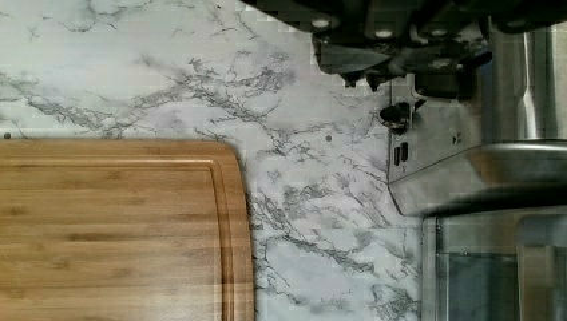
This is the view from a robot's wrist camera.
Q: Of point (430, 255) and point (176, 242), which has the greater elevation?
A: point (430, 255)
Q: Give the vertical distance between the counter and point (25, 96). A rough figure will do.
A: 0 cm
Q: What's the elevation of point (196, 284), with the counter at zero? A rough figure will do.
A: 2 cm
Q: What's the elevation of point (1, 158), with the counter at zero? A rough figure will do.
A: 2 cm
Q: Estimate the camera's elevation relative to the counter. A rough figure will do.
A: 38 cm
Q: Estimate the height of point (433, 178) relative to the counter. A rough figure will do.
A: 11 cm
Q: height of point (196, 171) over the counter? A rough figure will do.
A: 2 cm
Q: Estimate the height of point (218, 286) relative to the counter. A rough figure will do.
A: 2 cm
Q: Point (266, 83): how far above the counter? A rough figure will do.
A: 0 cm
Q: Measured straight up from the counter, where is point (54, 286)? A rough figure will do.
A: 2 cm
